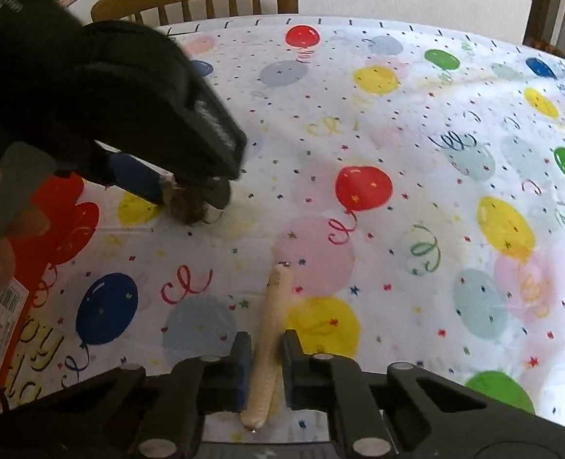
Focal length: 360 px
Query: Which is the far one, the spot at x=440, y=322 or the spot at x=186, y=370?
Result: spot at x=440, y=322
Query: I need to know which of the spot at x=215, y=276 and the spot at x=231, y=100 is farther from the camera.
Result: spot at x=231, y=100
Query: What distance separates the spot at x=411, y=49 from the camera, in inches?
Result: 13.4
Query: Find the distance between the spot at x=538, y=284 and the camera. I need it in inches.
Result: 6.7
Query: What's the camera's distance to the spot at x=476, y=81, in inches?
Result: 11.8
